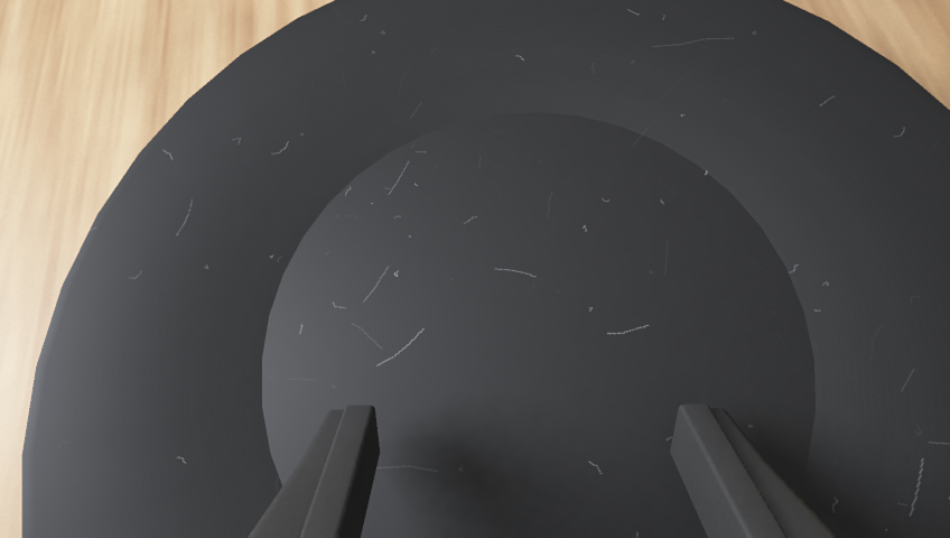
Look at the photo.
Shift needed to aim at the plate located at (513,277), excluding any forward motion, in centimeters? Answer in a sentence. 0.1 cm to the left and 2.0 cm up should do it.
For alignment with point (887,321), how should the TCP move across and up or down in its own frame, in centimeters? Reply in plain English. 8.8 cm to the right and 1.9 cm up in the tool frame.
Tell me which way, left or right, the TCP should go for point (466,169). Tell me briefly. Left, I think.
Looking at this wrist-camera photo, should the end effector go up or down to be pointed right at point (242,147)? Answer in a sentence. Go up.
What lateral offset do the fingertips have to make up to be aligned with point (242,147), in centimeters? Tell me briefly. Probably 8.2 cm to the left.
Quick one: depth of the plate, in centimeters? Tell me briefly. Roughly 14.5 cm from the viewpoint.
In the approach direction, what's the distance between the fingertips and point (887,321), in centimeters? Tell me briefly. About 1.7 cm.
What distance along the pointing axis separates the jaws from point (466,169), in centimeters? Tell me briefly. Roughly 6.3 cm.
